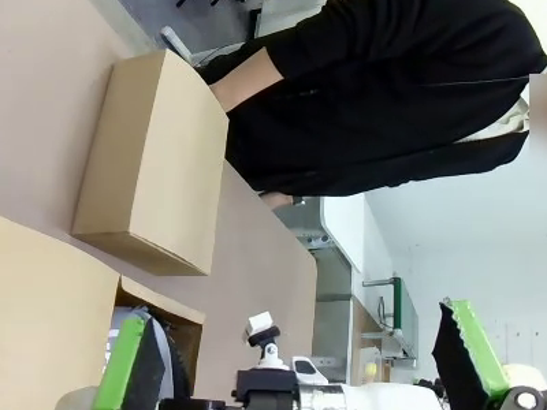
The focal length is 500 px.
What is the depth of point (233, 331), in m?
0.881
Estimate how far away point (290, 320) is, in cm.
114.7
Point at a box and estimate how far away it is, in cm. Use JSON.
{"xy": [147, 208], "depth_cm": 53.2}
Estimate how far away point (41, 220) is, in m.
0.493
